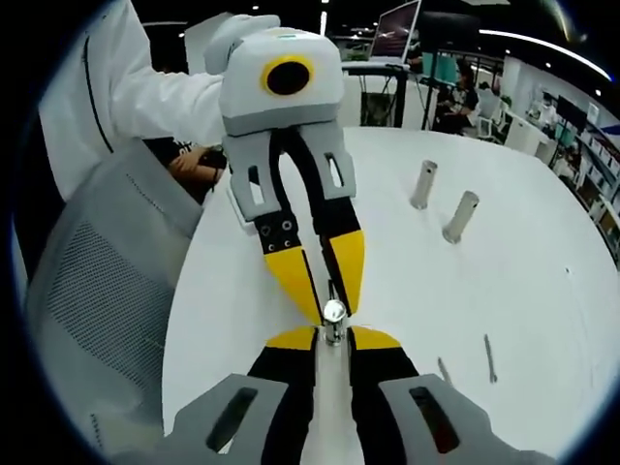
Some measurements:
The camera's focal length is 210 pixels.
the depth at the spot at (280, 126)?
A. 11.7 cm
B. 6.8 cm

A

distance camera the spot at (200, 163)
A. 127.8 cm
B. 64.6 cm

B

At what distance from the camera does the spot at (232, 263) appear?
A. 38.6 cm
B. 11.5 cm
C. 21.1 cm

C

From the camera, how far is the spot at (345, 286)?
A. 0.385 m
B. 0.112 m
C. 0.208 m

B

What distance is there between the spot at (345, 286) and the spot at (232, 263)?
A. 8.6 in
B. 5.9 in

B

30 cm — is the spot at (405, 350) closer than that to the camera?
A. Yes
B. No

A

